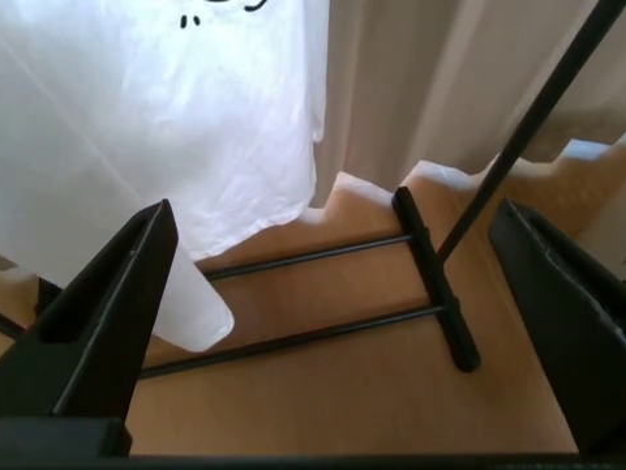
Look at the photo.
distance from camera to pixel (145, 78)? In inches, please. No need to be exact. It's about 12 inches away.
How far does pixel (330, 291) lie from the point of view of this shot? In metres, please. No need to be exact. About 0.86 metres.
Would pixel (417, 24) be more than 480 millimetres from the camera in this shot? Yes.
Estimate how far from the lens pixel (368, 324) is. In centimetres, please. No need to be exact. That's 82 centimetres.
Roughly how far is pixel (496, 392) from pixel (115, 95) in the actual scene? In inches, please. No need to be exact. Around 30 inches.
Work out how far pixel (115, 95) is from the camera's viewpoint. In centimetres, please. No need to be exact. Roughly 29 centimetres from the viewpoint.
